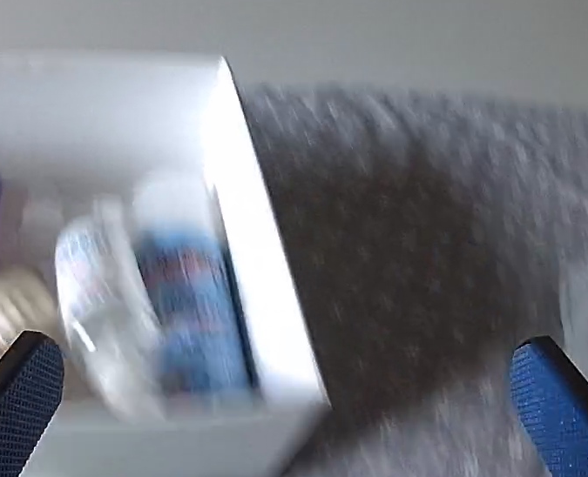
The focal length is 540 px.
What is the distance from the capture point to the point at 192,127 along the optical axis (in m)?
0.30

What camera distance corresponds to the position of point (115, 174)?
1.012 ft

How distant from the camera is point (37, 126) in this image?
0.886 feet

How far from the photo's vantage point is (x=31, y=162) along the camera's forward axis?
0.941ft

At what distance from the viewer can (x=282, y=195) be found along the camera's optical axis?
39.5cm

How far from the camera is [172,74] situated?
27.4 cm

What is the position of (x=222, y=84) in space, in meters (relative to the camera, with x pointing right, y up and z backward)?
(-0.039, 0.083, -0.287)

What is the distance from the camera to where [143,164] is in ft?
1.01

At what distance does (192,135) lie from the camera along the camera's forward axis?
0.998 ft

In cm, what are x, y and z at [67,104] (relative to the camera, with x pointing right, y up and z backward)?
(-12.1, 7.0, -26.7)

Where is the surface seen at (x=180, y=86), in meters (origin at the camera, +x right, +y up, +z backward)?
(-0.061, 0.081, -0.280)

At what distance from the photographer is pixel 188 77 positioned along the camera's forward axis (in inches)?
10.95
